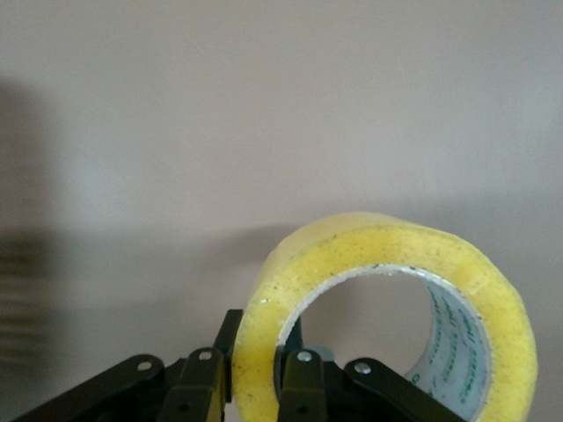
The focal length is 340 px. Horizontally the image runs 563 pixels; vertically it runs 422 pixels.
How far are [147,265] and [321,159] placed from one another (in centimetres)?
14.6

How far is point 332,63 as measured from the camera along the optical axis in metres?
0.247

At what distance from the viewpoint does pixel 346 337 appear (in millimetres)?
256

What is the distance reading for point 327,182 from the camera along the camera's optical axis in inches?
9.86

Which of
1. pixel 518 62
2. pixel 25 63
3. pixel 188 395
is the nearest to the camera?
pixel 188 395

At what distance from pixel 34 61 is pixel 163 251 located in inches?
6.09

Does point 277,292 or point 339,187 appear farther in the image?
point 339,187

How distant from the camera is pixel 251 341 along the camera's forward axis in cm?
12.4

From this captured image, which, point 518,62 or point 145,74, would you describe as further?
point 518,62

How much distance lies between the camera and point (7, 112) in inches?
9.01

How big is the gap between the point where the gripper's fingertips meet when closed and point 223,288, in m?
0.090

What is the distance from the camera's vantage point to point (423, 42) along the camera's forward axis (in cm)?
25.2

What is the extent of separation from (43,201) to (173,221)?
0.292ft

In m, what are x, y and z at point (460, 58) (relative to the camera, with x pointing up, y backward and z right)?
(0.118, -0.255, 0.133)

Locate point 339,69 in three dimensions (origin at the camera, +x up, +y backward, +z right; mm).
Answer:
(106, -248, 40)

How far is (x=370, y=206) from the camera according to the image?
254 millimetres

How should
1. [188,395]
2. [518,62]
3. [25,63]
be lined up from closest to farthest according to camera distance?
[188,395] → [25,63] → [518,62]

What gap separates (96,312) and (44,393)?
2.59 inches

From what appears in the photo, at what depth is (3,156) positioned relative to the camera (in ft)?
0.753

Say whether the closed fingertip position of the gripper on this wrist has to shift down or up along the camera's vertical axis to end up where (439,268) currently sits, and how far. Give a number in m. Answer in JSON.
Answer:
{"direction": "up", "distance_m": 0.043}

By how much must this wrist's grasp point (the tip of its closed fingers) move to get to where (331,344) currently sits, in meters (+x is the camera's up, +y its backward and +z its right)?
(-0.035, -0.091, 0.046)

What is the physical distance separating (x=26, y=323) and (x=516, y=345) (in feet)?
0.941

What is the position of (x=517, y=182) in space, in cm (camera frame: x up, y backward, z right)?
(2.5, -26.4, 18.2)

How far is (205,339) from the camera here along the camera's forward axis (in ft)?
0.813

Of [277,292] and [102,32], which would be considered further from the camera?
[102,32]

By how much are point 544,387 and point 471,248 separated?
0.244m

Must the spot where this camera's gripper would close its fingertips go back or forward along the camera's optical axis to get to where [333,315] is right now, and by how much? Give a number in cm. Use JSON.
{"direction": "forward", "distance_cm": 9.1}
